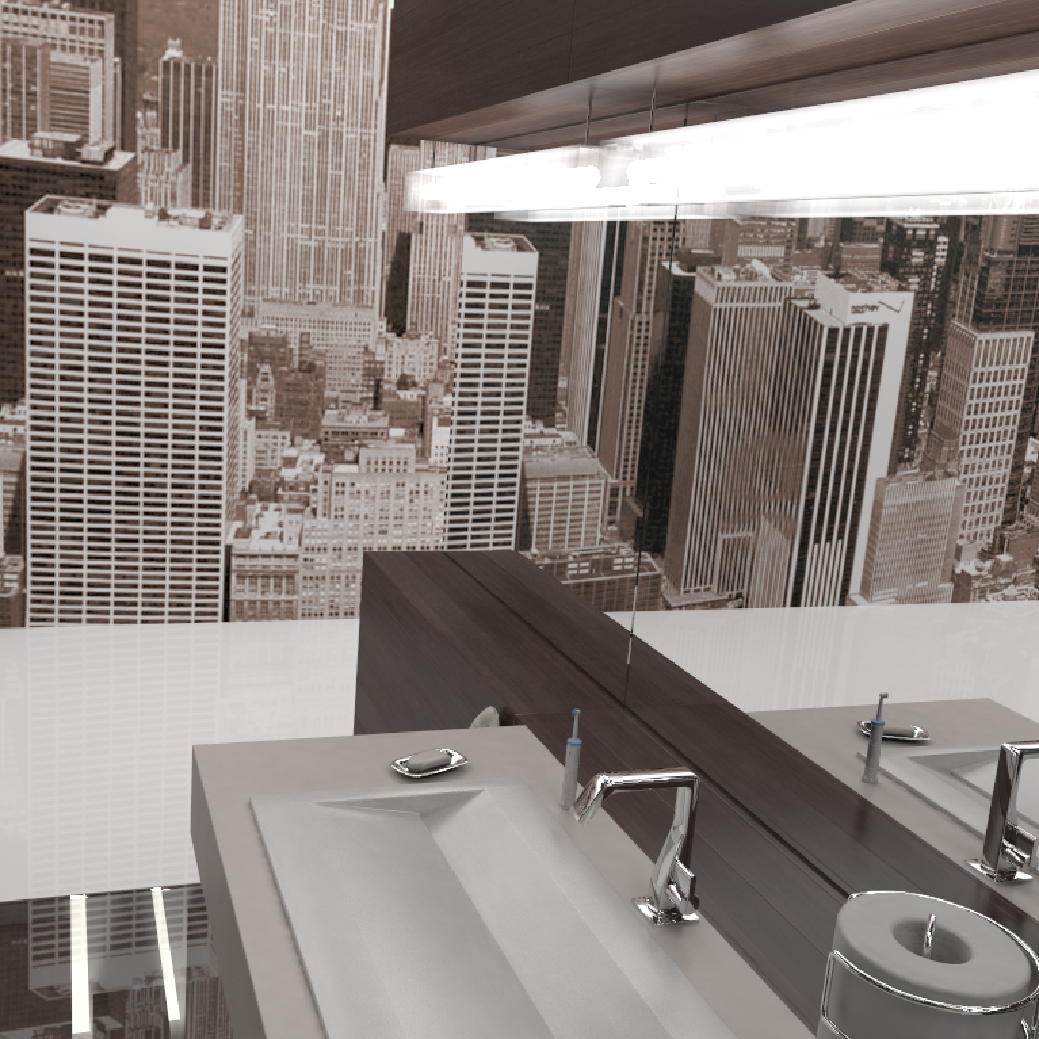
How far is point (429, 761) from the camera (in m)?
1.61
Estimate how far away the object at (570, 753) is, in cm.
152.6
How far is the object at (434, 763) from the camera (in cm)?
161.9
